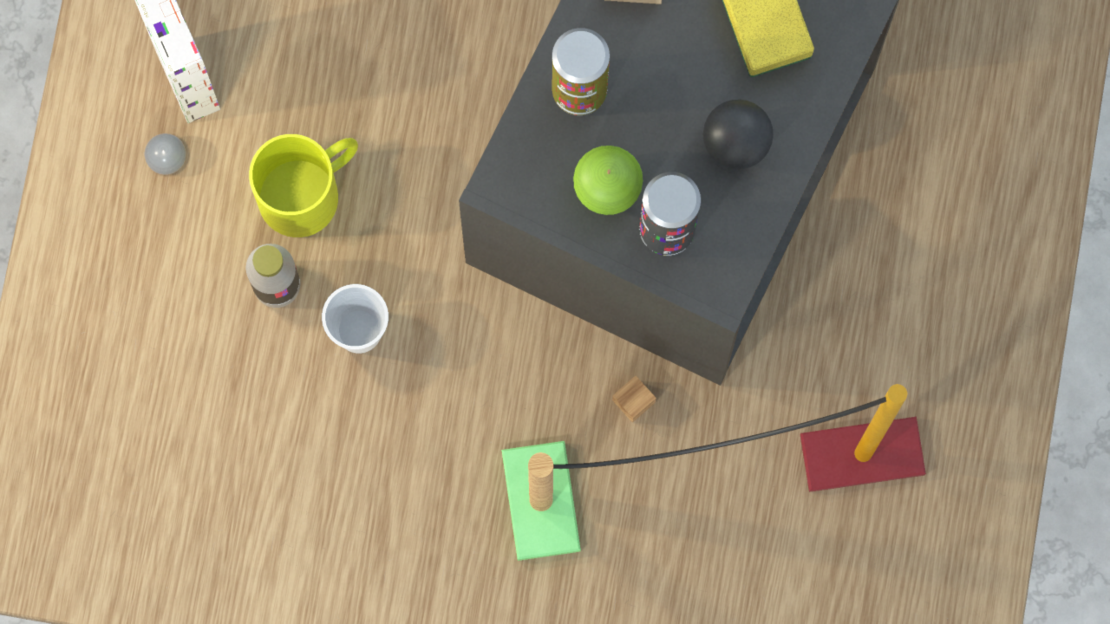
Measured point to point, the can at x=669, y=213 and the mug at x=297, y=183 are 0.6m apart.
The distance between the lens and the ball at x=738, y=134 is 3.5m.
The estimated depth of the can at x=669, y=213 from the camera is 3.4m.
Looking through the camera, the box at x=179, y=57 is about 3.7m away.
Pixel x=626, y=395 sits 3.8m from the camera.
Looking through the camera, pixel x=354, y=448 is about 3.8m away.
